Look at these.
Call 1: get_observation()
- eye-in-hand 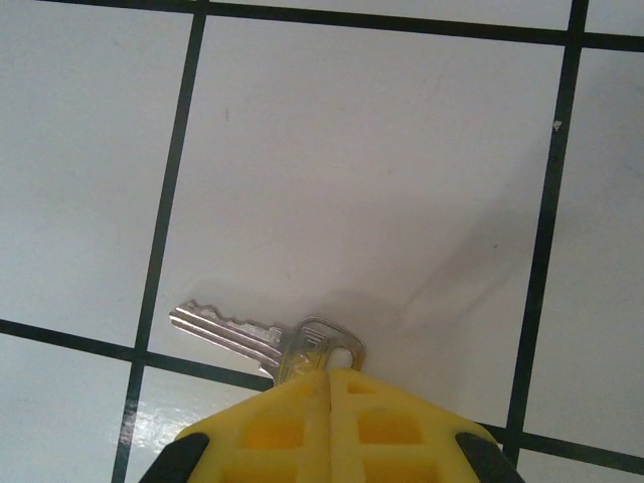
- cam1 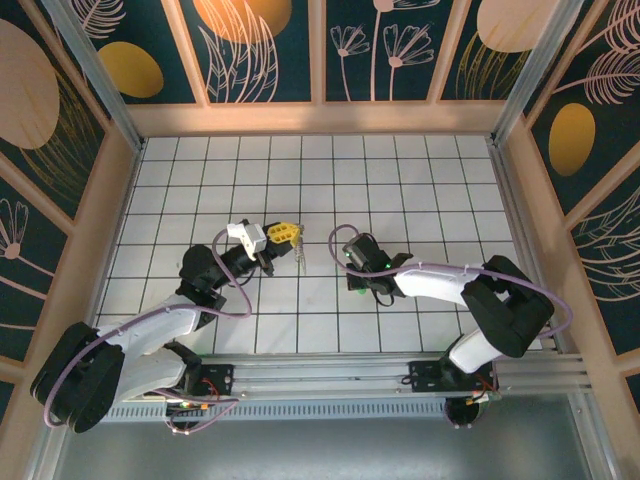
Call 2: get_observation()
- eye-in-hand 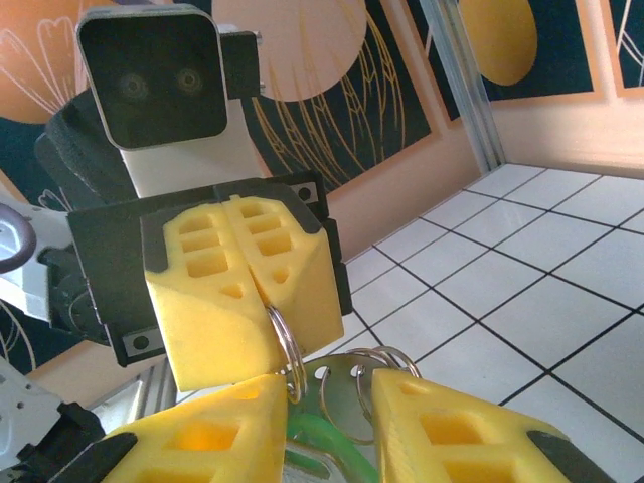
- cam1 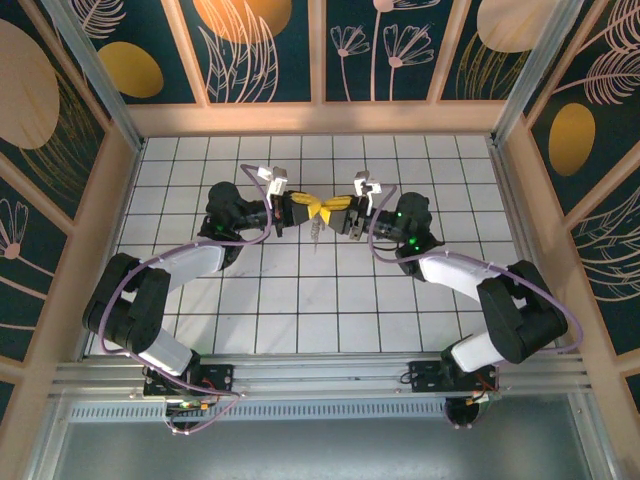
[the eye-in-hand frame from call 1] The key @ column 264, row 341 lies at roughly 4.2 inches from the camera.
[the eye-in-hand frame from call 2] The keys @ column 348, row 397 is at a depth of 4.2 inches.
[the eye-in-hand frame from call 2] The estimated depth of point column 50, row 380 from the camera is 27.1 inches.
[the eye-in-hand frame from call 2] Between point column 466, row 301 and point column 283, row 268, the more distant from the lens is point column 466, row 301.
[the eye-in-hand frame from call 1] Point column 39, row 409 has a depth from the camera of 4.5 inches.
